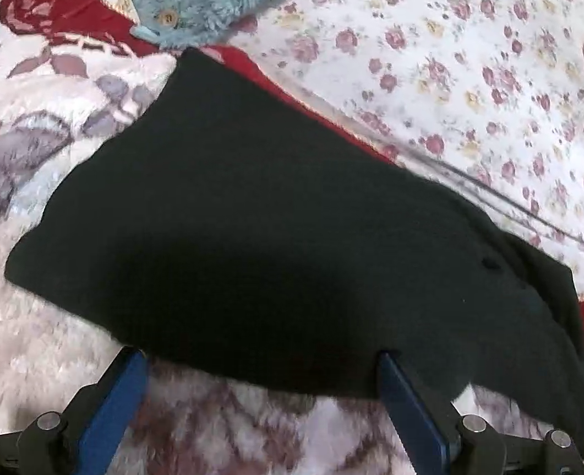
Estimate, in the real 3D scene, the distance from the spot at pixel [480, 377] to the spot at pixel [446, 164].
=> Around 27.5 cm.
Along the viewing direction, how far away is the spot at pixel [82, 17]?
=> Around 28.8 cm.
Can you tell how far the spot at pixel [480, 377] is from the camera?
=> Around 18.3 cm.
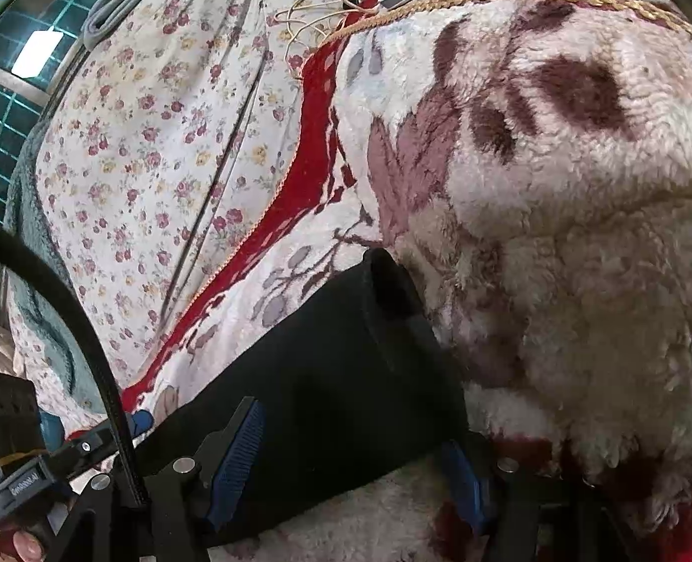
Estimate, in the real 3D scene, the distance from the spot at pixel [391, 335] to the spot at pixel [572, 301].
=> Around 7.1 cm.
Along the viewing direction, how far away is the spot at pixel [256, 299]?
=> Around 27.0 cm.
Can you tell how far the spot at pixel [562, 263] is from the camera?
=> Around 6.3 cm.
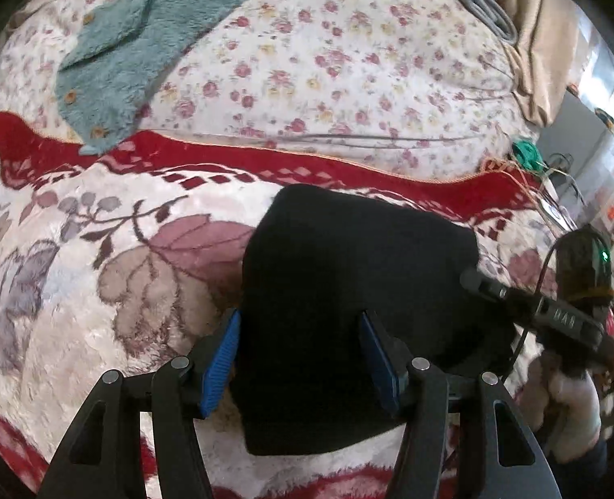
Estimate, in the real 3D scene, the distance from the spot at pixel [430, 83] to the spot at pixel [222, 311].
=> Around 59.6 cm.
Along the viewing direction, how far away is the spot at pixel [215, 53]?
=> Around 29.3 cm.
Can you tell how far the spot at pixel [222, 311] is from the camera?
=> Around 16.1 cm.
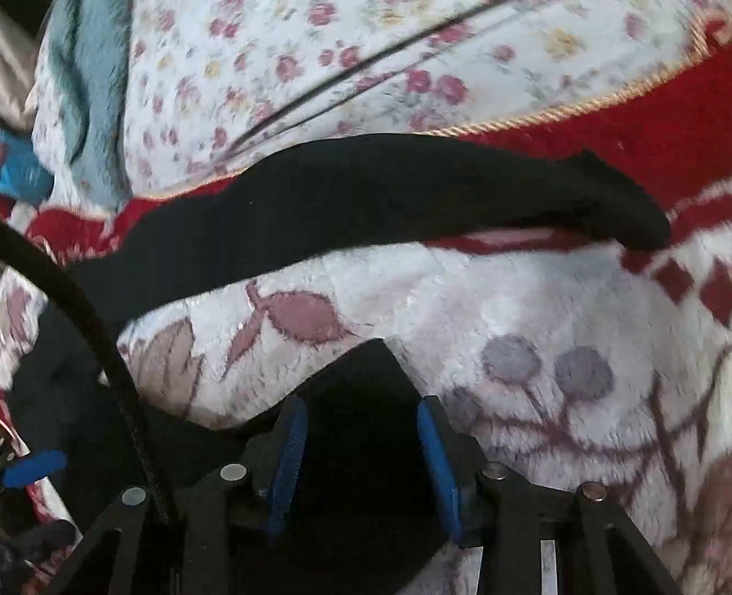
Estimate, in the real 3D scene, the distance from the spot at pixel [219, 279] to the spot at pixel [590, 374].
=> Around 21.9 cm.
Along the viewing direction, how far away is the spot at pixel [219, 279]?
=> Around 21.5 cm.
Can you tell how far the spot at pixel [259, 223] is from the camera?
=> Around 22.0 cm.
